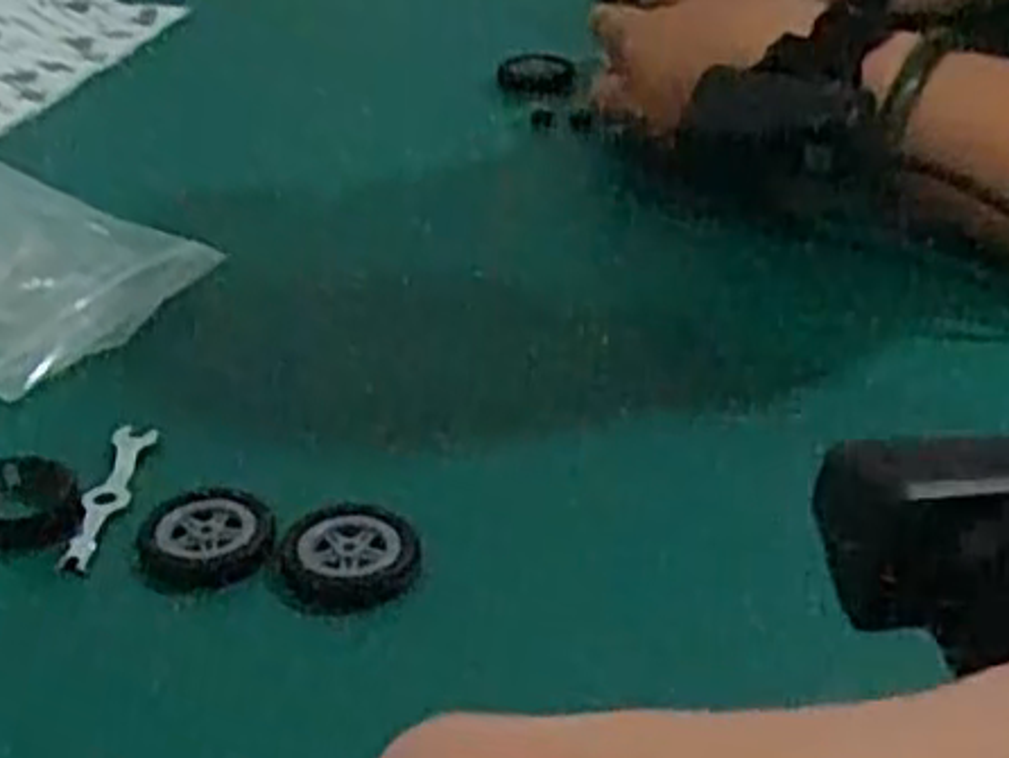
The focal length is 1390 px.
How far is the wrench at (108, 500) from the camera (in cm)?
40.6
